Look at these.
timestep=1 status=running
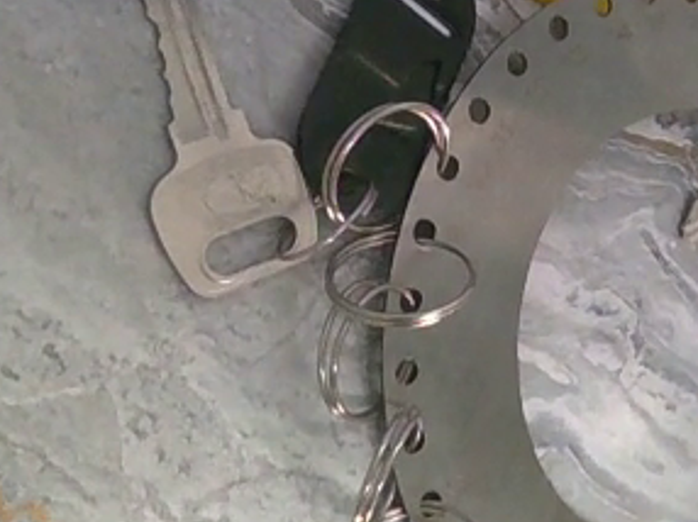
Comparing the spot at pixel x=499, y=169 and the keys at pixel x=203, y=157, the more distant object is the spot at pixel x=499, y=169.
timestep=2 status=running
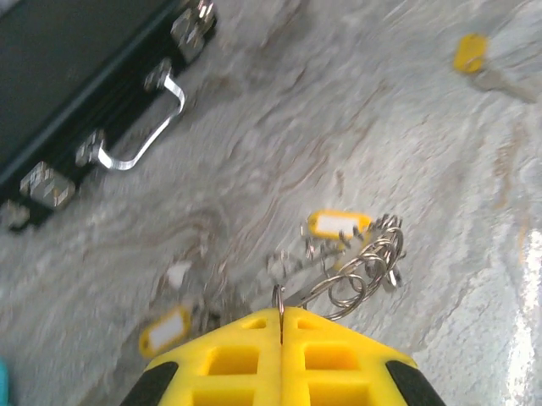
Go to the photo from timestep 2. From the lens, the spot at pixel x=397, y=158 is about 26.7 centimetres away.
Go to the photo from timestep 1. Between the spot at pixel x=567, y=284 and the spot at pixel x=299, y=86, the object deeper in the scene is the spot at pixel x=567, y=284.
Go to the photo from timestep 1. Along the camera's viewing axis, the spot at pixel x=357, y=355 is 15.5 centimetres out.
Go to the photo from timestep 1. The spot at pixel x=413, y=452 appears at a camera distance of 15.9 centimetres.
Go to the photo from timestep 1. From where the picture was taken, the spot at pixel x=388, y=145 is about 15.3 centimetres away.
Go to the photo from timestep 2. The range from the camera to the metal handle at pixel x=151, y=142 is 31.8 centimetres.
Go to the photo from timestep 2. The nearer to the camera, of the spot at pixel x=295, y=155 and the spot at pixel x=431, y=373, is the spot at pixel x=431, y=373.
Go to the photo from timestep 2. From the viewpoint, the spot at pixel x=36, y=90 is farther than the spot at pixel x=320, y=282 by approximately 5.4 centimetres.
